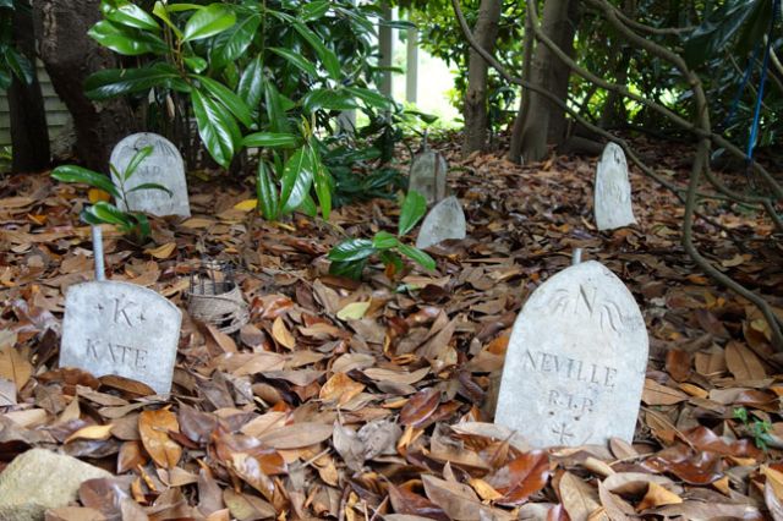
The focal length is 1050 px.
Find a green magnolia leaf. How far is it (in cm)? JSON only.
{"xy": [130, 81], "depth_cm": 247.0}
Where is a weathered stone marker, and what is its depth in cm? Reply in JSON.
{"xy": [574, 361], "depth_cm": 209.0}
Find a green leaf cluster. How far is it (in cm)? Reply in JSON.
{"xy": [383, 245], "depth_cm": 262.3}
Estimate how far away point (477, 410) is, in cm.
219.7
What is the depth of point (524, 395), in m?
2.109
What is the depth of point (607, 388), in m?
2.091
